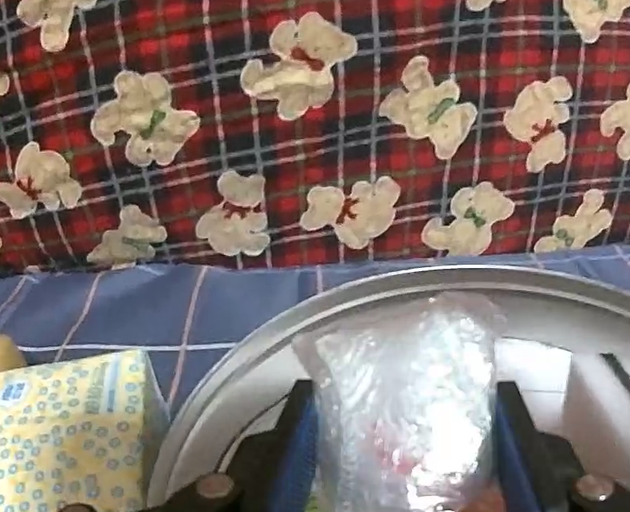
How much farther from the camera is point 332,221 than point 124,373? (in centimeters)
~17.8 centimeters.
In this picture, how far from the camera is point 533,49? (in centimeters)
~31.3 centimeters.
Is point 123,285 further away from the camera than point 16,424? Reply YES or NO.
YES.
Give me the range from the camera to point 479,328. (in centimeters)
~11.5 centimeters.
Please report the distance between the lens and point 392,265. (in centimeters)
~38.3 centimeters.
